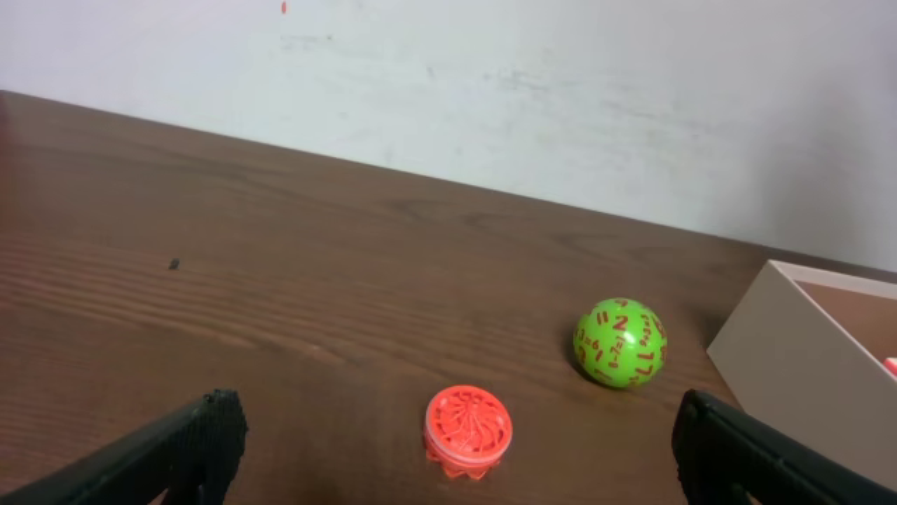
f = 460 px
Measure the width of the green numbered ball from the image. Measure in m. Number only.
0.064

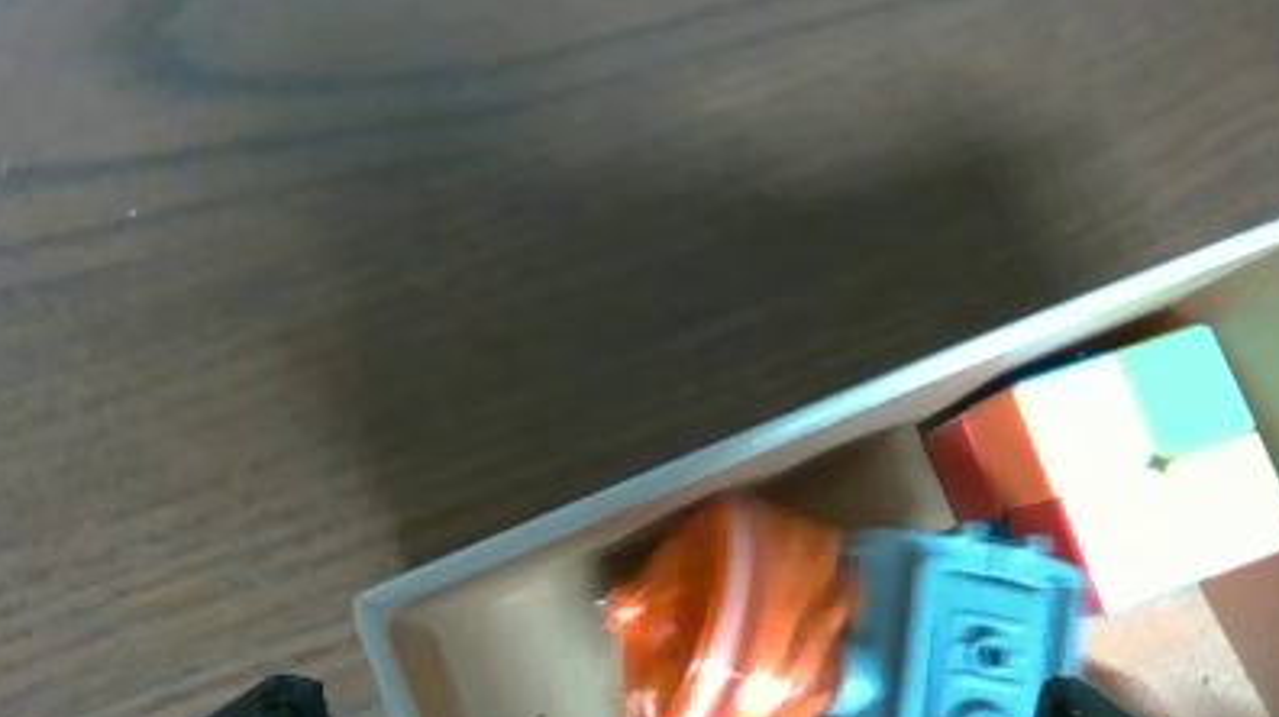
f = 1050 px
Measure the width of the multicoloured puzzle cube from the image. Measure in m. Number only.
0.055

